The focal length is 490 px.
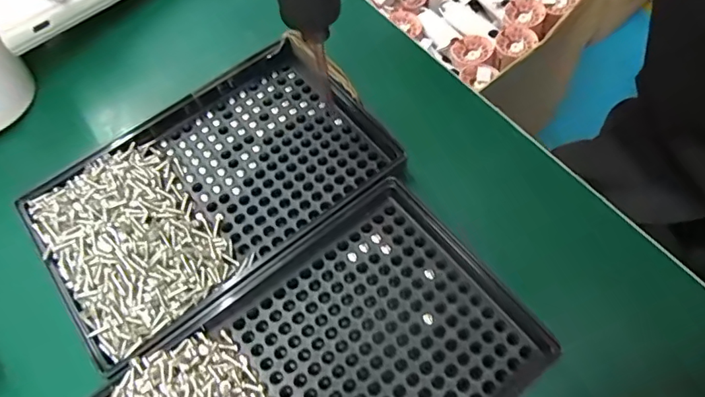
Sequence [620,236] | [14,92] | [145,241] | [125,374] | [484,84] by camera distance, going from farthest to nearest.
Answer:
[484,84] → [14,92] → [620,236] → [145,241] → [125,374]

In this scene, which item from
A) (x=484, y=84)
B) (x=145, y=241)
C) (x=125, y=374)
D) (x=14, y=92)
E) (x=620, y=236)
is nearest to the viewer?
(x=125, y=374)

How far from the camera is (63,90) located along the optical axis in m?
0.25

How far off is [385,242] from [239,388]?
0.07 metres

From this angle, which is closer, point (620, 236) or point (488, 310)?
point (488, 310)

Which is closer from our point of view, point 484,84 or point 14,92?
point 14,92

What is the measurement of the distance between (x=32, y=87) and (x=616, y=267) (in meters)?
0.29

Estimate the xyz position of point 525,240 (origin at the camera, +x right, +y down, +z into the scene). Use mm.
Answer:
(83, 20, 234)

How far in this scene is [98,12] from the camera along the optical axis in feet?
0.86

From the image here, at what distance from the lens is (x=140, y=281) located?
0.18 meters

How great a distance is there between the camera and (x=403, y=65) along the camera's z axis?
0.25 meters

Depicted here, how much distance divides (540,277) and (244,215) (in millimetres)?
136

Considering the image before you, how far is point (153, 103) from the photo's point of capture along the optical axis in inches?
10.01

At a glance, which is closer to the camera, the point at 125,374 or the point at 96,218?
the point at 125,374

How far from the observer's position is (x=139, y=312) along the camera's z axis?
0.561 feet

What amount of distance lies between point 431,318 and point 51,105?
21.4 cm

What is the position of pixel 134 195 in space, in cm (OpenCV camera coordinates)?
(-8.7, -0.1, 19.6)

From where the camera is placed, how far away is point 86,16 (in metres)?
0.26

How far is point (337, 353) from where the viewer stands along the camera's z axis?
169 mm

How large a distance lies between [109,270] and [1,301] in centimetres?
7.0

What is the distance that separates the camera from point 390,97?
25.3 cm

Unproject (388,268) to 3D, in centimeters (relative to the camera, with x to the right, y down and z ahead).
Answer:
(1.4, 2.6, 18.4)
